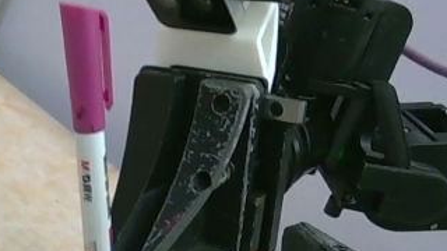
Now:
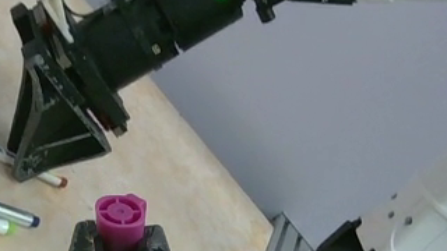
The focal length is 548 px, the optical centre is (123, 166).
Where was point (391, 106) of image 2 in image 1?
hidden
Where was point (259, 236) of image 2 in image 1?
out of view
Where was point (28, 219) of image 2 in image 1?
out of view
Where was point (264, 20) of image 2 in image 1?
moved
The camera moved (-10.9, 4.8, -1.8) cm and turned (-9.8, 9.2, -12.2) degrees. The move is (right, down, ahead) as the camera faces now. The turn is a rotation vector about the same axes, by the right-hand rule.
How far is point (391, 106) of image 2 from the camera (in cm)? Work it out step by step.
Match in image 1: hidden, so can't triangulate
Depth by eye ≈ 75.0 cm
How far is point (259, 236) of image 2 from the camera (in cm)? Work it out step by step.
Match in image 1: out of view, so can't triangulate
Depth by eye ≈ 73.0 cm
